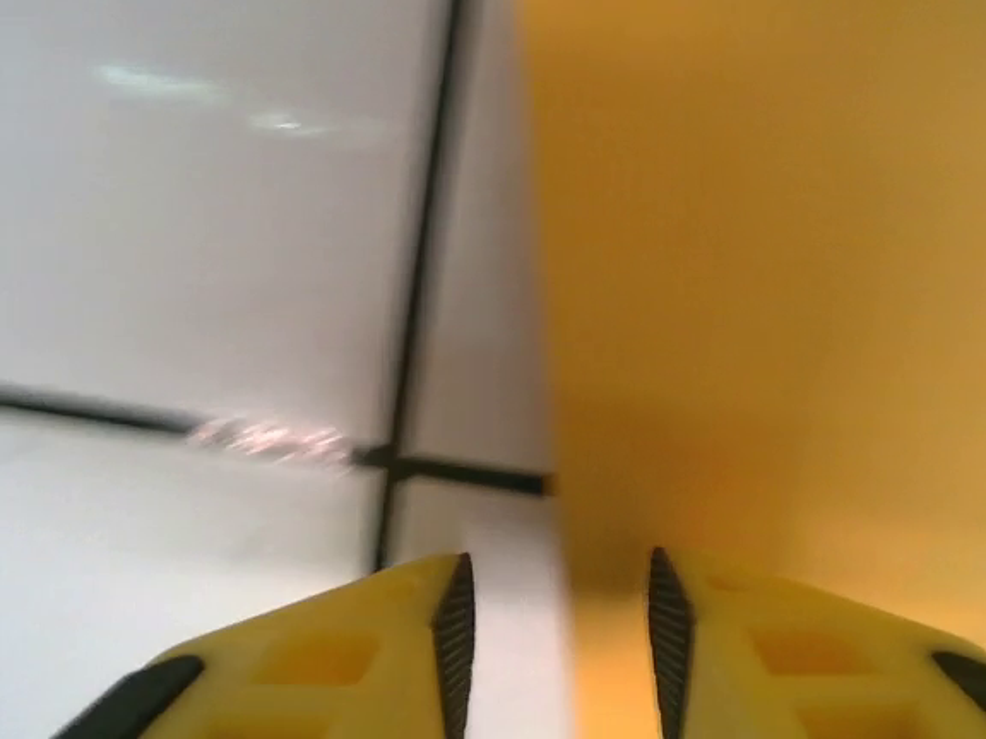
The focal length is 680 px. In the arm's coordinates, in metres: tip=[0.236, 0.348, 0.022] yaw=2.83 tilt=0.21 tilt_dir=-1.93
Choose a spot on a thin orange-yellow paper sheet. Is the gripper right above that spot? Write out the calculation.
Thin orange-yellow paper sheet: pixel (815, 130)
Spot straight below the gripper: (560, 542)
Offset right in the image ~ 0.034 m
Offset up in the image ~ 0.060 m
Image right, in the arm's axes = (cos(yaw), sin(yaw)) = (cos(2.83), sin(2.83)) = (-0.952, 0.307)
Image up, in the arm's axes = (-sin(yaw), cos(yaw)) = (-0.307, -0.952)
Move = offset right * image right + offset up * image up = 0.034 * (-0.952, 0.307) + 0.060 * (-0.307, -0.952) = (-0.051, -0.047) m
Goal = tip + move = (0.236, 0.348) + (-0.051, -0.047) = (0.185, 0.301) m
Length of the move = sqrt((-0.051)**2 + (-0.047)**2) = 0.069 m
Lined up (within 0.02 m)? 0.069 >= 0.02, so no
